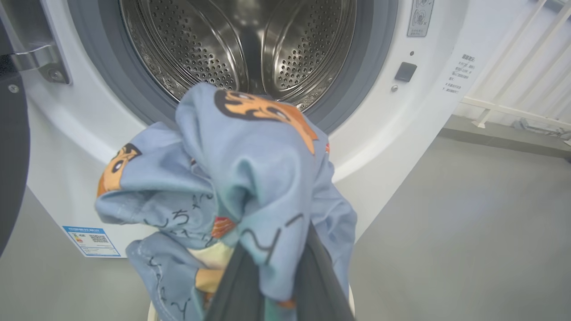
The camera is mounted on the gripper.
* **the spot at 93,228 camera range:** 35.7 centimetres
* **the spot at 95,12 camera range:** 18.6 centimetres
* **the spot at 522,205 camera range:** 87.0 centimetres
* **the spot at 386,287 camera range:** 50.3 centimetres
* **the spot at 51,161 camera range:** 26.3 centimetres
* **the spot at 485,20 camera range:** 22.2 centimetres
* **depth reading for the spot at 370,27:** 23.3 centimetres
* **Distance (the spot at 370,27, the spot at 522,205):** 116.3 centimetres
